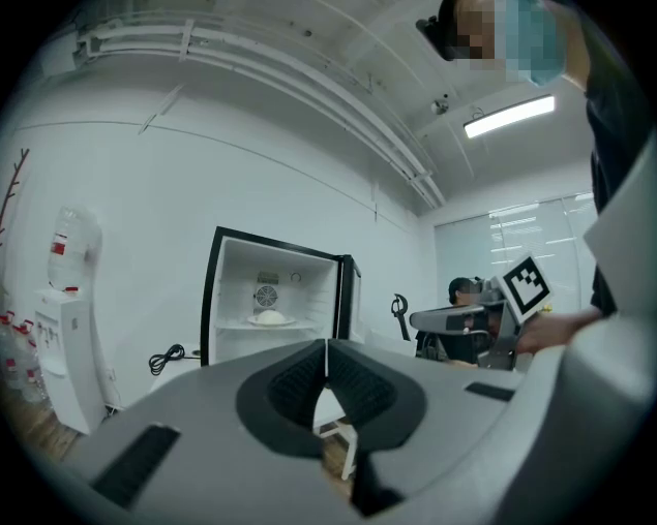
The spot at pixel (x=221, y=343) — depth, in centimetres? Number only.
46.8

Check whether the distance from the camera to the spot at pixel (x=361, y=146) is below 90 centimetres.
no

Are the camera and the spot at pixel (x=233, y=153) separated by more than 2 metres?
no

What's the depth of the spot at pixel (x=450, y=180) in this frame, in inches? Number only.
85.1

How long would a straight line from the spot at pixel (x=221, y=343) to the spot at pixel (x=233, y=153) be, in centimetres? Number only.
126.0

